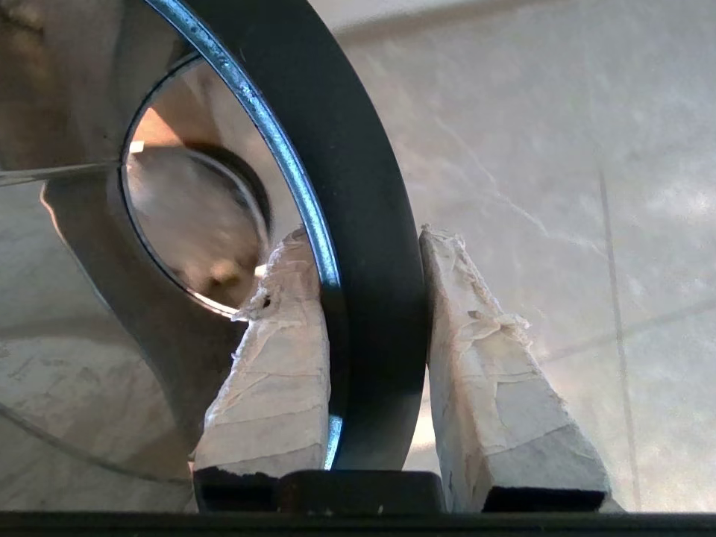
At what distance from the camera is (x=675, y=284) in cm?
94.3

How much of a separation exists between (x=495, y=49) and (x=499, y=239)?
319 mm

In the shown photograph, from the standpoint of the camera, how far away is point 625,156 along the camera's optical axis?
2.937ft

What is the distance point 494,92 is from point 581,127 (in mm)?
178

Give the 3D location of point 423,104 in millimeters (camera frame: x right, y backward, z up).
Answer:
(106, -799, 269)

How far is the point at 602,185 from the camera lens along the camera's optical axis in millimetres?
892

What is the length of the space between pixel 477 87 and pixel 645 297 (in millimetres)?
512

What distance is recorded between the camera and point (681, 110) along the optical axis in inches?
35.73

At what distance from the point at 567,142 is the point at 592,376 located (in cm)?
43.9

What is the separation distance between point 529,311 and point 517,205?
192mm

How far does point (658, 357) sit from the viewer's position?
962 mm

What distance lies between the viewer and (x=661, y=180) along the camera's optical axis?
2.984ft

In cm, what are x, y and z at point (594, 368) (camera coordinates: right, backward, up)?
(44.7, -92.9, -19.0)

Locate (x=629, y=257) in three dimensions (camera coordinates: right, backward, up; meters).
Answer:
(0.503, -0.915, 0.020)

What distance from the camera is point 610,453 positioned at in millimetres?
943

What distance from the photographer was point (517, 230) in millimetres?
864

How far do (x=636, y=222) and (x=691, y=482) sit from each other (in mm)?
574

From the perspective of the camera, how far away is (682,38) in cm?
88.9
